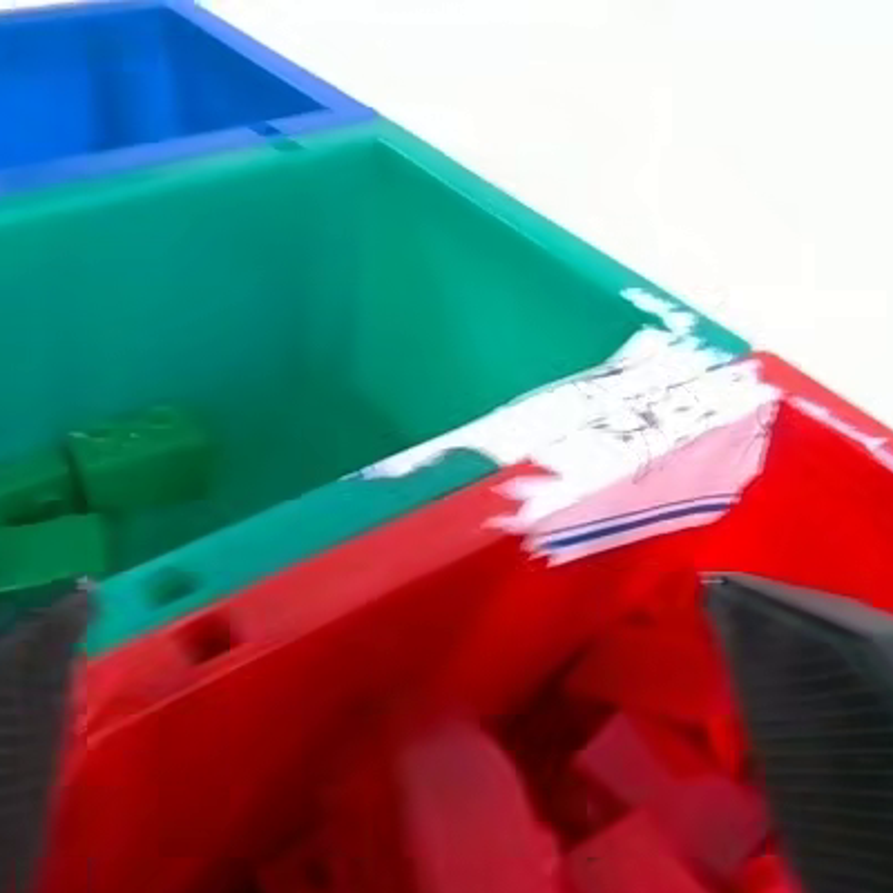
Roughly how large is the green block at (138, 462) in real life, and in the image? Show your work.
Physical size ≈ 3.3 cm
Edge pixels: (79, 479), (208, 444)
Size in pixels = √((208 - 79)² + (479 - 444)²) = 134 px
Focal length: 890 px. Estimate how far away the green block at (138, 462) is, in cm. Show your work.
Depth = focal length · physical size / size in pixels = 890 · 3.3 / 134 = 21.9 cm
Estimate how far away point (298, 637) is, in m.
0.118
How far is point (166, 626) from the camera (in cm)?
11.7
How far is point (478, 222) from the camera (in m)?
0.206
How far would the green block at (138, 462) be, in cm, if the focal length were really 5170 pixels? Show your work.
Depth = focal length · physical size / size in pixels = 5170 · 3.3 / 134 = 127.3 cm
